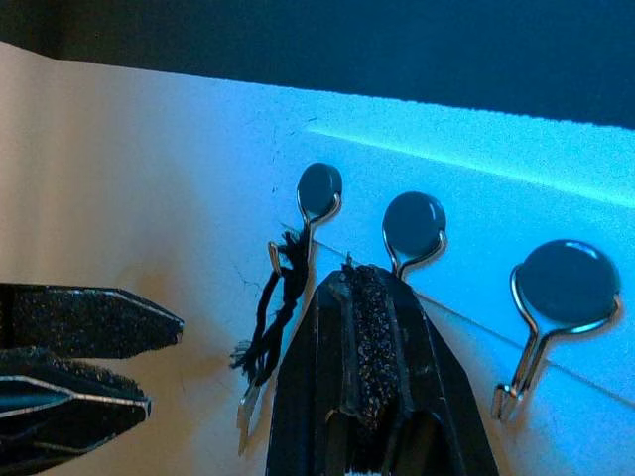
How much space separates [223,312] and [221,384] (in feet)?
0.100

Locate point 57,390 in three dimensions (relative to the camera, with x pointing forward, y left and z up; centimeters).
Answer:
(9.8, 6.4, -3.8)

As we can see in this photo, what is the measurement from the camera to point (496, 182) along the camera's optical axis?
0.099 meters

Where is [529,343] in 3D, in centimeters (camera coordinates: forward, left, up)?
(9.1, -4.8, -2.5)

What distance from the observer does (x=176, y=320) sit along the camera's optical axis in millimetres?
158

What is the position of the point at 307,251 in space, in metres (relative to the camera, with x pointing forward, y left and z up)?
(0.142, 0.004, -0.006)

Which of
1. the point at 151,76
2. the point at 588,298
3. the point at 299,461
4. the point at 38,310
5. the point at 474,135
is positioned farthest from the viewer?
the point at 151,76

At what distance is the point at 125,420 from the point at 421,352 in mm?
81

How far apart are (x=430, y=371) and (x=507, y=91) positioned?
0.071m

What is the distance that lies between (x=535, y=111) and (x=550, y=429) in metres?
0.072

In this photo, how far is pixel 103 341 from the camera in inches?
6.04

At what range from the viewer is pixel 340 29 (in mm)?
135

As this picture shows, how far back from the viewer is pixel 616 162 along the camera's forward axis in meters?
0.083

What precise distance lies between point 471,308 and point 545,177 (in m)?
0.036

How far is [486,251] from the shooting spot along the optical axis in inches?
3.89

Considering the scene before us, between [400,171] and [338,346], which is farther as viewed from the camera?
[400,171]

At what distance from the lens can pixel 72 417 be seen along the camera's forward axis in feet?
0.323

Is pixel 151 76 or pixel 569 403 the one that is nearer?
pixel 569 403

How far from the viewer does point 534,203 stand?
0.092 m

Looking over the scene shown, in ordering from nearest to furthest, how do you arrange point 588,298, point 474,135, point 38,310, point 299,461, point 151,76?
point 299,461 < point 588,298 < point 474,135 < point 38,310 < point 151,76

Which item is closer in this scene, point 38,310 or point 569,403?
point 569,403

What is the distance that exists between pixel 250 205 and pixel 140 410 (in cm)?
8.6

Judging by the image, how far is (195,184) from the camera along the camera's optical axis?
0.653 feet
